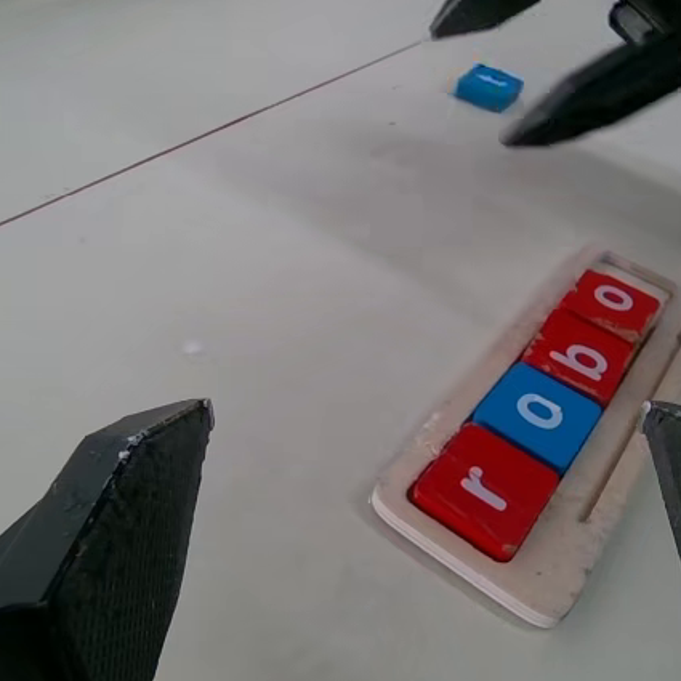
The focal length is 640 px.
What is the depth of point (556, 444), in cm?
18.8
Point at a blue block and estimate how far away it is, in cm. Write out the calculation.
Pixel: (491, 87)
Opposite edges: (458, 77), (517, 99)
Size in the image = √((517 − 458)² + (99 − 77)²) = 63 px
Physical size ≈ 3.5 cm
Distance = focal length × physical size ÷ size in the image = 640 × 3.5 ÷ 63 = 35.6 cm
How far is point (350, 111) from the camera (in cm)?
32.1
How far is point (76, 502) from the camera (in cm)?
6.7
